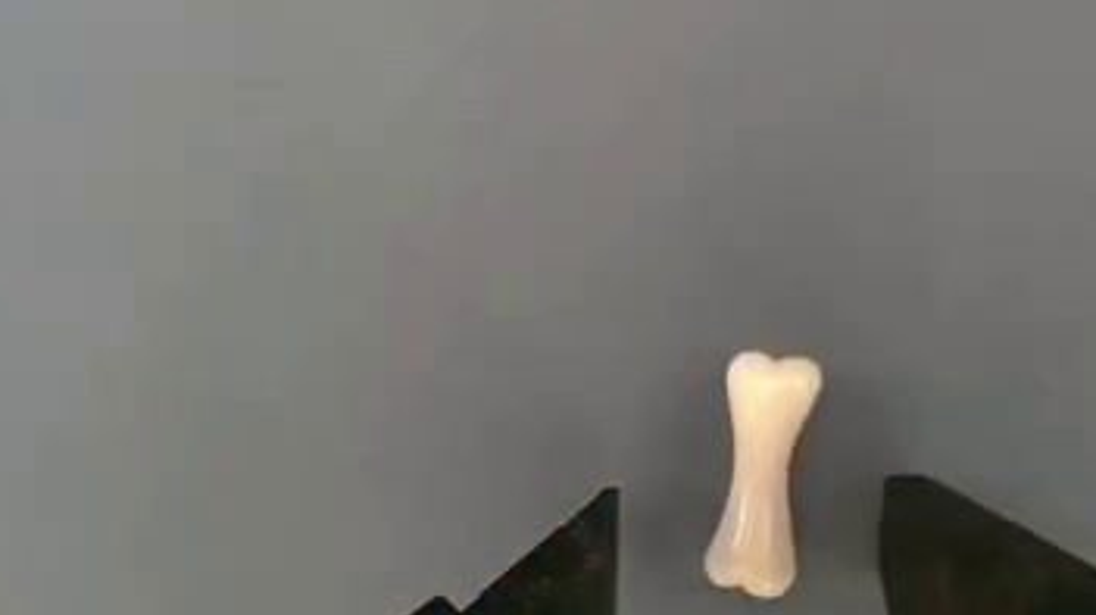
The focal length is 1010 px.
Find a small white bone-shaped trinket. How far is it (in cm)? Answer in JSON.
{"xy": [769, 382], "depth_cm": 9.7}
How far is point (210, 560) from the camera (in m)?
0.107
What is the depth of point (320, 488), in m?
0.105
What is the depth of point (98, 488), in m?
0.107
